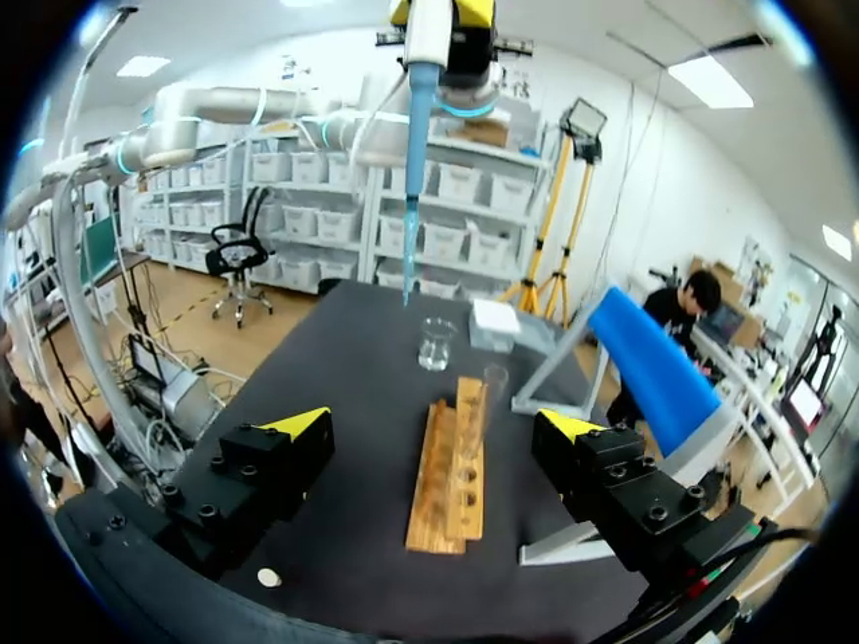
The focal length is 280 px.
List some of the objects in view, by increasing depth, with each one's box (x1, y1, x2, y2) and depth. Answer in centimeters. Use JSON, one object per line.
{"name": "blue panel", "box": [589, 287, 721, 456], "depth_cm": 20.0}
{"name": "glass beaker", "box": [419, 318, 458, 372], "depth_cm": 55.1}
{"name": "black office chair", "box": [205, 188, 274, 329], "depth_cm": 156.7}
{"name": "white storage bin", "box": [251, 153, 289, 182], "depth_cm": 168.5}
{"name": "white storage bin", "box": [327, 153, 350, 186], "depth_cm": 170.4}
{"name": "white storage bin", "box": [203, 156, 225, 185], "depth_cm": 171.3}
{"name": "white storage bin", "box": [291, 152, 325, 184], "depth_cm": 171.9}
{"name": "white storage bin", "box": [439, 164, 481, 203], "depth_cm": 172.5}
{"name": "white storage bin", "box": [491, 174, 533, 215], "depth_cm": 172.6}
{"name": "white storage bin", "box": [391, 161, 435, 195], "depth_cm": 175.0}
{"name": "white storage bin", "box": [317, 211, 358, 244], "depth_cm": 186.2}
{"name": "white storage bin", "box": [423, 221, 467, 262], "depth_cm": 187.8}
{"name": "white storage bin", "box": [378, 215, 405, 251], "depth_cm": 188.8}
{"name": "white storage bin", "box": [283, 205, 318, 239], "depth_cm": 189.2}
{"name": "white storage bin", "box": [201, 201, 224, 228], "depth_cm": 189.6}
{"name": "white storage bin", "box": [468, 231, 510, 270], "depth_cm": 190.8}
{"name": "yellow tripod", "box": [499, 136, 572, 315], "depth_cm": 194.1}
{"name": "white storage bin", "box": [318, 252, 357, 279], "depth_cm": 206.6}

